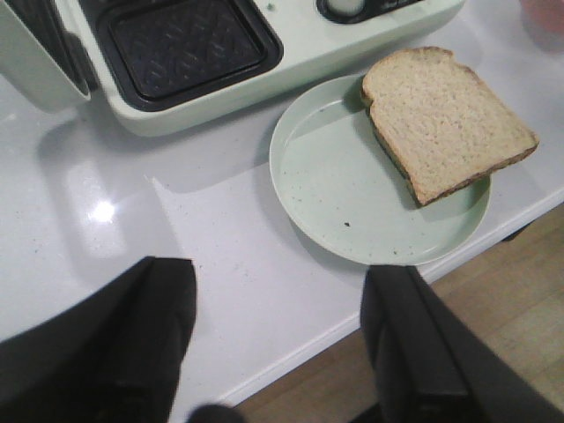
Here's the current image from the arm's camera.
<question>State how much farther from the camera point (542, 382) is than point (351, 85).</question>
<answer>703 mm</answer>
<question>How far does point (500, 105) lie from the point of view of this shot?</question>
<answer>380 mm</answer>
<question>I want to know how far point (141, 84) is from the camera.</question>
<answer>346 mm</answer>
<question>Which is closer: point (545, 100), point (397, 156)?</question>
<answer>Point (397, 156)</answer>
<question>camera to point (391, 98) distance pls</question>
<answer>389 mm</answer>
